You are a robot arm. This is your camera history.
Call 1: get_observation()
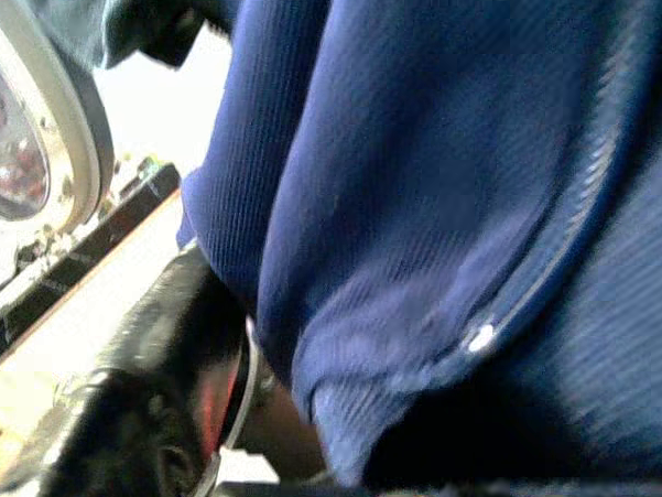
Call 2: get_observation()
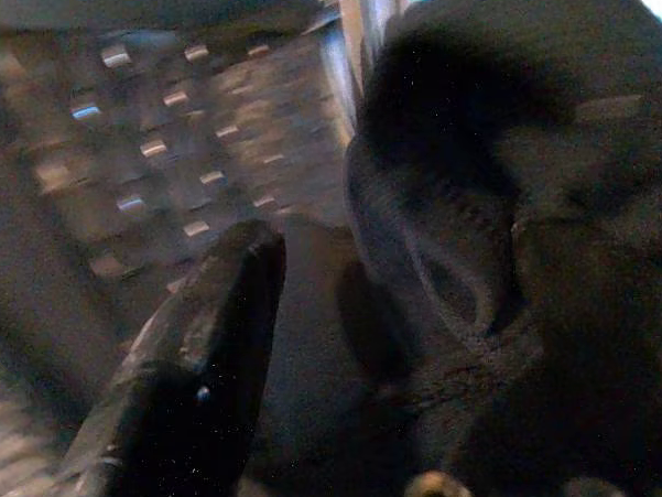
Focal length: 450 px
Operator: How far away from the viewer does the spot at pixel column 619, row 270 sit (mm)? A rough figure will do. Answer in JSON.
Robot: {"result_mm": 70}
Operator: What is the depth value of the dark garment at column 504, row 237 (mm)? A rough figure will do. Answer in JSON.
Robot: {"result_mm": 92}
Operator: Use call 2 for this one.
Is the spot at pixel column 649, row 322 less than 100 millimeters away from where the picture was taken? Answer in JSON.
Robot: {"result": true}
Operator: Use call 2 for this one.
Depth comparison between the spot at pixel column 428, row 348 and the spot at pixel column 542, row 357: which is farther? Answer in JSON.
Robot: {"result": "spot at pixel column 428, row 348"}
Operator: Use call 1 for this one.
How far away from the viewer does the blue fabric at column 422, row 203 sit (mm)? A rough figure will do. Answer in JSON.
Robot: {"result_mm": 60}
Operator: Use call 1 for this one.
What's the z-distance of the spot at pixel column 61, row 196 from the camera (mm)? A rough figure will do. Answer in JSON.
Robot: {"result_mm": 316}
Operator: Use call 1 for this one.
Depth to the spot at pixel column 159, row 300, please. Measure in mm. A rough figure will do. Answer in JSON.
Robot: {"result_mm": 65}
